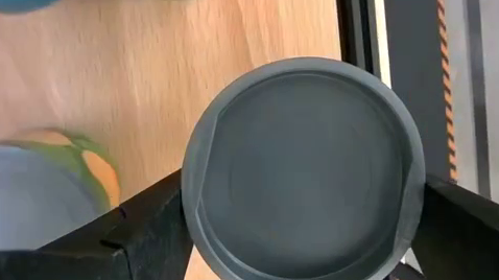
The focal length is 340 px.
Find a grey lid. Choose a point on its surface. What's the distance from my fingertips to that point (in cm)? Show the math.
Where the fingertips would meet: pixel (307, 183), depth ~ 10.9 cm
Grey lid: pixel (304, 163), depth ~ 9.6 cm
Ahead = object depth - fingertip depth = 9.6 - 10.9 = -1.3 cm
Right of the fingertips ~ -0.2 cm
Down from the fingertips ~ -0.8 cm
Straight-line distance = sqrt(ahead**2 + right**2 + down**2) = sqrt((-1.3)**2 + (-0.2)**2 + (-0.8)**2) = 1.5 cm
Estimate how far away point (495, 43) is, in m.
1.422
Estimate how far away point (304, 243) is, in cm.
9.7
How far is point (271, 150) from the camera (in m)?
0.095
